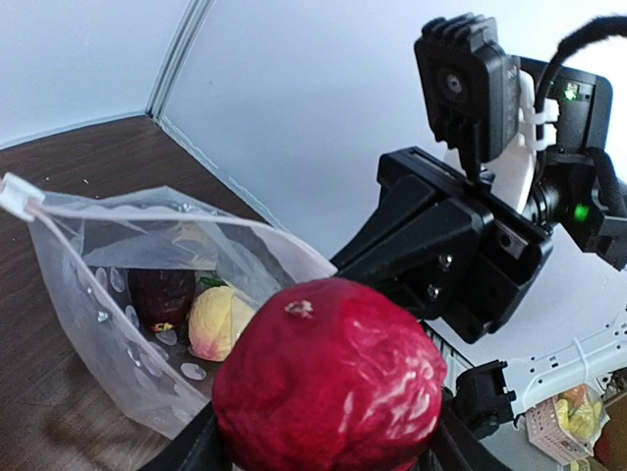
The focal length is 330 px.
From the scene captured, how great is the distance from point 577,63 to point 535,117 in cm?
42.7

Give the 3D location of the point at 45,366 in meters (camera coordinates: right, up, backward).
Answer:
(-0.250, -0.118, -0.221)

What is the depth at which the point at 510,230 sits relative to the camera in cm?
13.1

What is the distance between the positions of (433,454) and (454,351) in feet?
2.03

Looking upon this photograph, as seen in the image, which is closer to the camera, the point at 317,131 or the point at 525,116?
the point at 525,116

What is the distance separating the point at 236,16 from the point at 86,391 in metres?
0.62

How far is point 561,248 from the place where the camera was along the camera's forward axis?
44.9 centimetres

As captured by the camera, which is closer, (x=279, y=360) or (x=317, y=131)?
(x=279, y=360)

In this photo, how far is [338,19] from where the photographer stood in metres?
0.45

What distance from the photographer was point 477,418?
1.055ft

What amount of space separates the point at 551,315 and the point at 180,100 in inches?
33.10

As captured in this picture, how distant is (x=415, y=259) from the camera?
0.13 metres

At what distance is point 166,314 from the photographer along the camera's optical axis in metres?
0.29

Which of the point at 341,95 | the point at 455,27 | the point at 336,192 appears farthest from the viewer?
the point at 336,192

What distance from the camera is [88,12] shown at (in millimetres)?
340

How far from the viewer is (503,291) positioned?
137 millimetres

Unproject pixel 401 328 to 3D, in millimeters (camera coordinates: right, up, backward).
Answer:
(21, -23, -76)

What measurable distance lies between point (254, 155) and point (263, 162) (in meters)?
0.02

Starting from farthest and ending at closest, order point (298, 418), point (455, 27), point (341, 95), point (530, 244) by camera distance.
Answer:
1. point (341, 95)
2. point (530, 244)
3. point (455, 27)
4. point (298, 418)

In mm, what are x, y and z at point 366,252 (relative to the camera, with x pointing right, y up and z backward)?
(22, -7, -136)

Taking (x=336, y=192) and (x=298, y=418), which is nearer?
(x=298, y=418)

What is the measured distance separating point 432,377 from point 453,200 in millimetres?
89

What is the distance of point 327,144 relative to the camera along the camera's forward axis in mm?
532
